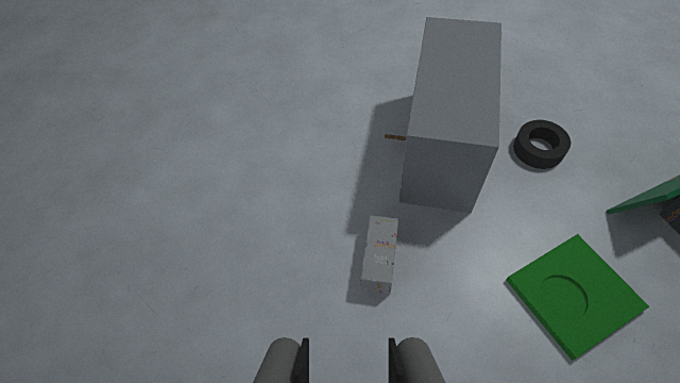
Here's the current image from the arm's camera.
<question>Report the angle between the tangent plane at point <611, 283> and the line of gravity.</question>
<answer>Approx. 90°</answer>
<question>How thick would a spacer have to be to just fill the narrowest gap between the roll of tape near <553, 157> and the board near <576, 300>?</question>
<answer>Approx. 83mm</answer>
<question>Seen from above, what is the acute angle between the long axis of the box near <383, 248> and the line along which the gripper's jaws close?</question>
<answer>Approx. 81°</answer>
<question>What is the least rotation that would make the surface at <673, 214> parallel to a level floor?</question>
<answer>Approx. 90°</answer>
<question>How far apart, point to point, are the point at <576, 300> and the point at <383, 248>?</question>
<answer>Approx. 178mm</answer>
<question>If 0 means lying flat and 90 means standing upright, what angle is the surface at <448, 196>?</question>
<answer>Approx. 90°</answer>
